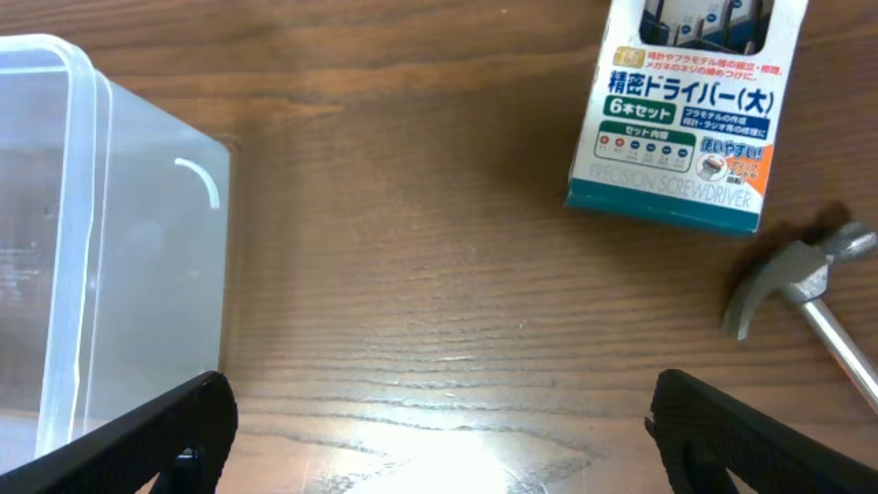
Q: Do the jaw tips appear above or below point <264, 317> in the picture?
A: Below.
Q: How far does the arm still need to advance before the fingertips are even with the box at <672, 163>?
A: 0.111 m.
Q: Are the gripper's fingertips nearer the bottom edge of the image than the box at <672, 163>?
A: Yes.
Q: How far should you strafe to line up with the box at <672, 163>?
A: 0.098 m to the right.
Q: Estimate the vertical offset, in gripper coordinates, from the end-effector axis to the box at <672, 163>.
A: 0.025 m up.
